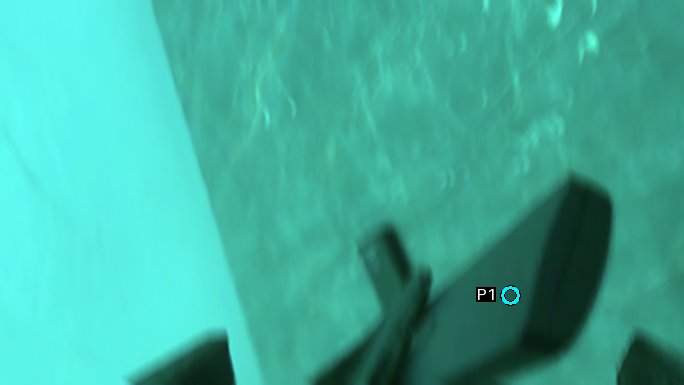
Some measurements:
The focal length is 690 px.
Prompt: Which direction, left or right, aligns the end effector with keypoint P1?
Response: Right, judging by the image.

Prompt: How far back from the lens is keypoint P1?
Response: Looks like 13.5 centimeters.

